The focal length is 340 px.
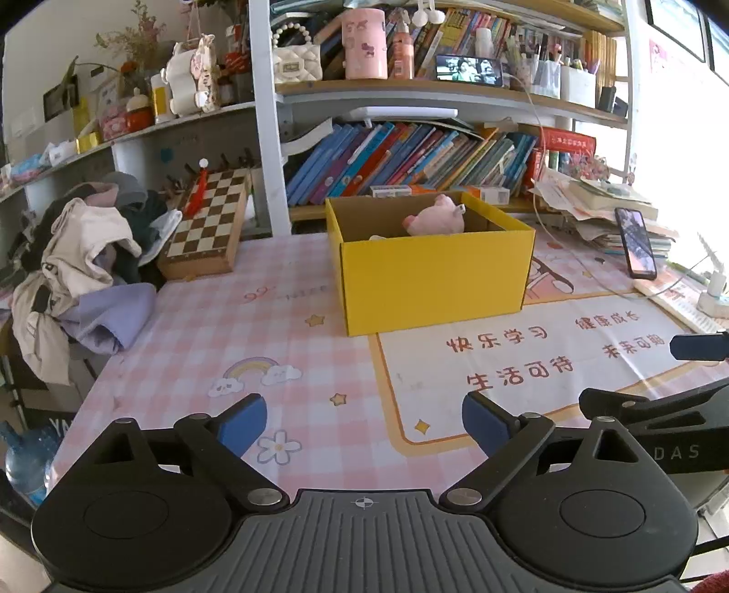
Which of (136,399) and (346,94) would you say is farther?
(346,94)

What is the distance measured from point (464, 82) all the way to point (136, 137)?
31.98 inches

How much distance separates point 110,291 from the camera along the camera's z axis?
1.339 feet

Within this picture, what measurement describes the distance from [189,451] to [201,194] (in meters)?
0.689

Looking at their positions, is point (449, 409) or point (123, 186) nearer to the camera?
point (449, 409)

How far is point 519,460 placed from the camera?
0.069 metres

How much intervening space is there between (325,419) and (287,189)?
0.611m

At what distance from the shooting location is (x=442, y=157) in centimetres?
73.7

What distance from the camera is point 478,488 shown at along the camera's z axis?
6.1cm

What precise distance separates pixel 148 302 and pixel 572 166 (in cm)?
102.7

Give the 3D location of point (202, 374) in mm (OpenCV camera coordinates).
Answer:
(-186, 68, 351)

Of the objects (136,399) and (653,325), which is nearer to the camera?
(136,399)

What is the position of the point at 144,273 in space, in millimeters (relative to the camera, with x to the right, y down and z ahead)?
(-395, -73, 511)

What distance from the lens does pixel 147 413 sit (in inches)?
11.70

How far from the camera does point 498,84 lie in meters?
0.584

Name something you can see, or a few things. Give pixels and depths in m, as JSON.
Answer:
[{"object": "wooden chessboard case", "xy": [207, 228], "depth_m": 0.574}, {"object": "pink checked desk mat", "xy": [219, 329], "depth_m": 0.426}]

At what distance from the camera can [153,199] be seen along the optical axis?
24.52 inches

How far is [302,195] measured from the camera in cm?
75.6
